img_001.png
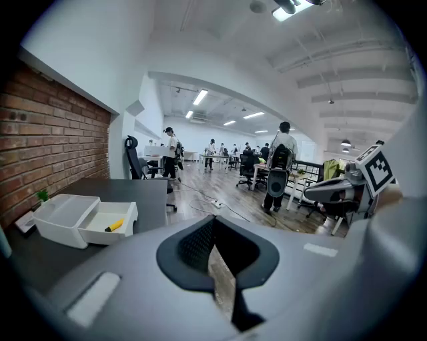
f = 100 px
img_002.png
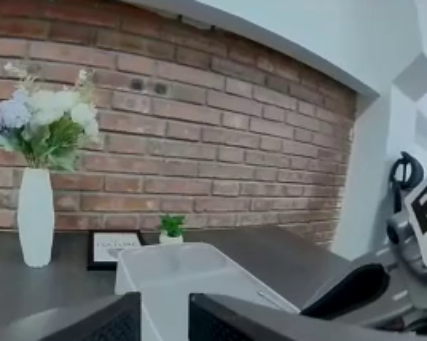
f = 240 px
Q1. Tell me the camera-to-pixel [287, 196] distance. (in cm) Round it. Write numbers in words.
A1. one hundred two centimetres

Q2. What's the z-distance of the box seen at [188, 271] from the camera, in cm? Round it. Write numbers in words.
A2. thirty-seven centimetres

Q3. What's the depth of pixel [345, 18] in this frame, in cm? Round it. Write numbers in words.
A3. eighty-seven centimetres

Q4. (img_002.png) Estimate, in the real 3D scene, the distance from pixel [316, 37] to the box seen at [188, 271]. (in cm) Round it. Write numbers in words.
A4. eighty-six centimetres

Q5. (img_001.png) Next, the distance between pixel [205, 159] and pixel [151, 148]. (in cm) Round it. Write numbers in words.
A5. two hundred fifty-five centimetres

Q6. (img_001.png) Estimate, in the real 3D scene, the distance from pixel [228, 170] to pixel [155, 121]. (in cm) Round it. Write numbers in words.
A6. three hundred eighty-three centimetres

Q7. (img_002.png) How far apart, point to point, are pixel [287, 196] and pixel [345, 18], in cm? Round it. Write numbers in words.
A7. seventy-eight centimetres

